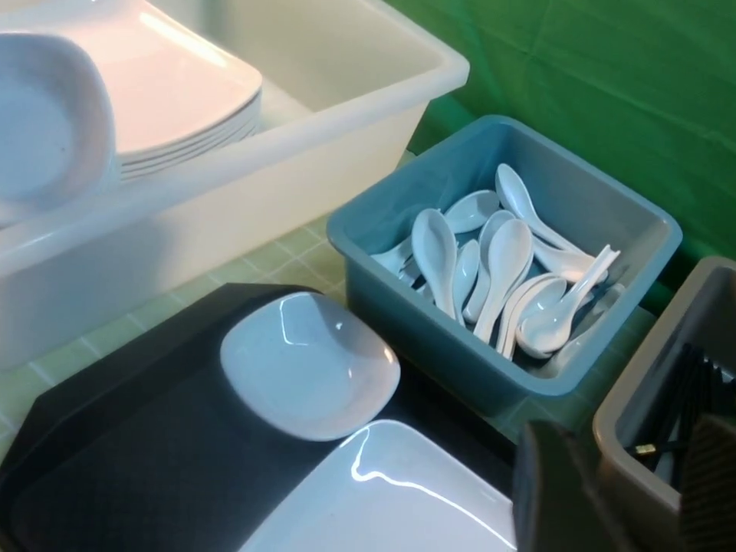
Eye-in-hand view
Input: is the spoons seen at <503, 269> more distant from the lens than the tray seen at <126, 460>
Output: Yes.
